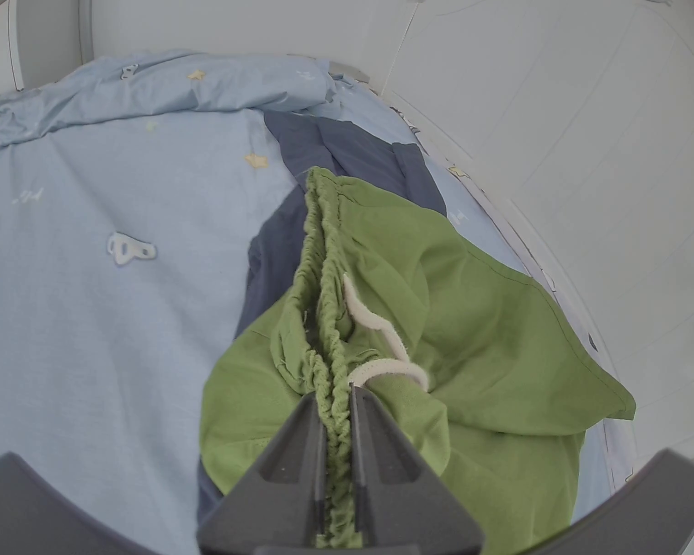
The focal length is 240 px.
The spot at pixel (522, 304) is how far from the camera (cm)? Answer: Roughly 19.3 centimeters.
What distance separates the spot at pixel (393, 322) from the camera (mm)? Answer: About 142 millimeters.
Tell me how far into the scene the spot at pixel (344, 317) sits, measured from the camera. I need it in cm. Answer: Roughly 11.9 centimeters.
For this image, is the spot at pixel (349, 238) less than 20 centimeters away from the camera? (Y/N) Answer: Y
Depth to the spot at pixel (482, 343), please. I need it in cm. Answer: Close to 17.8 centimeters.
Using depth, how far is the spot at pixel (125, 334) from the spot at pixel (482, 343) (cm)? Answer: 27.5 centimeters
